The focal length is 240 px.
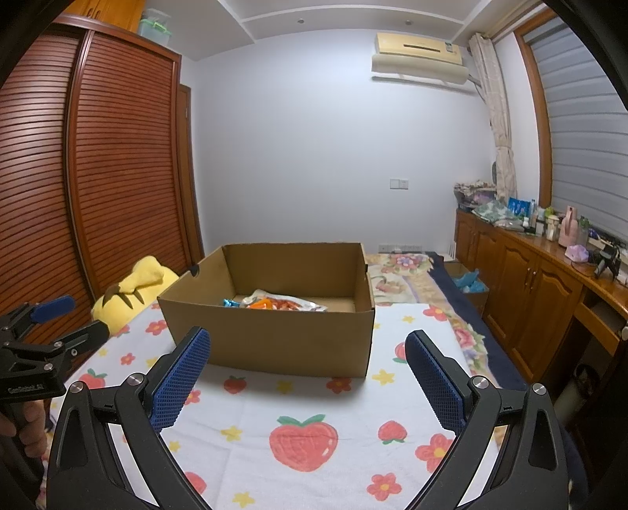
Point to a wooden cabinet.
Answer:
(542, 283)

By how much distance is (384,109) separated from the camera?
5.653 feet

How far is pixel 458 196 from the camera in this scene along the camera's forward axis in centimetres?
183.4

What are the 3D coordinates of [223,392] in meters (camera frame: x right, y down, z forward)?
(-0.120, 0.188, 0.290)

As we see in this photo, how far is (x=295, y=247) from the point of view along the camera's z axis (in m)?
0.490

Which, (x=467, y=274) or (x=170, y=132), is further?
(x=467, y=274)

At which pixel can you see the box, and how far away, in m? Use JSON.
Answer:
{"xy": [275, 334], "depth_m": 0.288}

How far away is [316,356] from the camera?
11.70 inches

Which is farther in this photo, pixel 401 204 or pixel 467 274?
pixel 401 204

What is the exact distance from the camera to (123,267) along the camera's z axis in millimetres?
836

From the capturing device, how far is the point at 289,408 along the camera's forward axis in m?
0.267

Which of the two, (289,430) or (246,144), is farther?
(246,144)

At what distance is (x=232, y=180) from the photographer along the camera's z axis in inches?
84.13

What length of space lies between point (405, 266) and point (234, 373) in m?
1.217

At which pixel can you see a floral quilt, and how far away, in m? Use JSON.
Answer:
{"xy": [408, 275], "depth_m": 1.235}

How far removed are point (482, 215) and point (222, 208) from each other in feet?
7.552

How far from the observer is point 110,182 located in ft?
2.362

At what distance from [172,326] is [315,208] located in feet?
6.327

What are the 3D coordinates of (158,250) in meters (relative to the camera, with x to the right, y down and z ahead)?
(-0.771, -0.050, 1.081)

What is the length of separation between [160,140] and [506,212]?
231.9 centimetres
